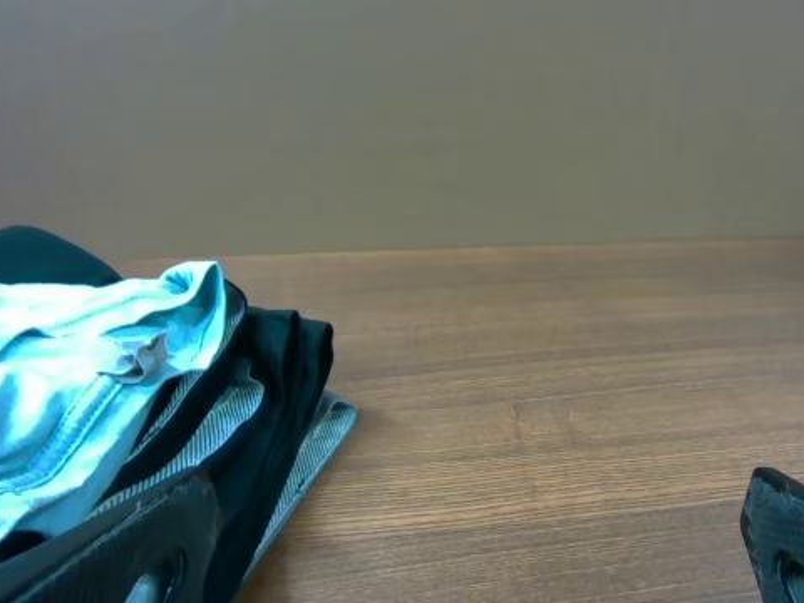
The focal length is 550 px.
If the end effector travels 26 cm straight along where it's pointed, does it stop short of the cloth at column 51, row 342? nope
How far left/right must the TCP travel to sit in line with the cloth at column 51, row 342, in centimetres? Leave out the unit. Use signs: + is right. -18.4
